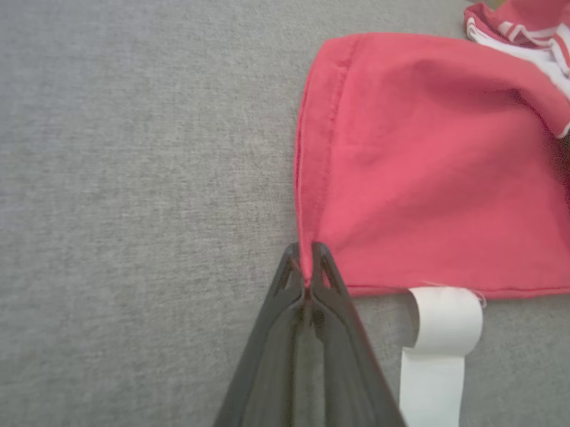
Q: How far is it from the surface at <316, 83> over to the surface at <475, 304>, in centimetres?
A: 11.7cm.
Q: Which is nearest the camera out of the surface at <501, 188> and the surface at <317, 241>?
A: The surface at <317, 241>.
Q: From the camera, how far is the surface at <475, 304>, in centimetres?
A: 10.0cm.
